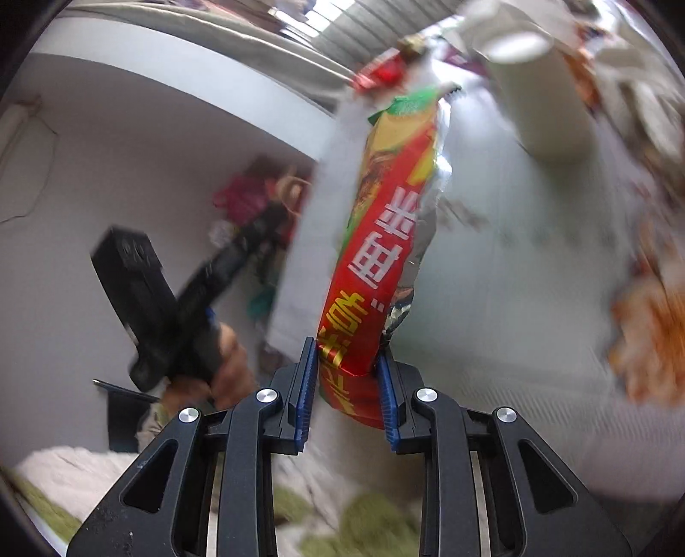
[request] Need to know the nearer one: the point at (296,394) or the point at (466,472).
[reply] point at (466,472)
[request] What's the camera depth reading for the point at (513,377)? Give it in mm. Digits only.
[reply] 125
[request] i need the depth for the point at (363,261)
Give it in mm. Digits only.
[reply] 99
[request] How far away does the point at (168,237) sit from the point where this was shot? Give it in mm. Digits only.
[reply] 1227
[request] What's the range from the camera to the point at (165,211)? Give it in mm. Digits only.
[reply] 1179
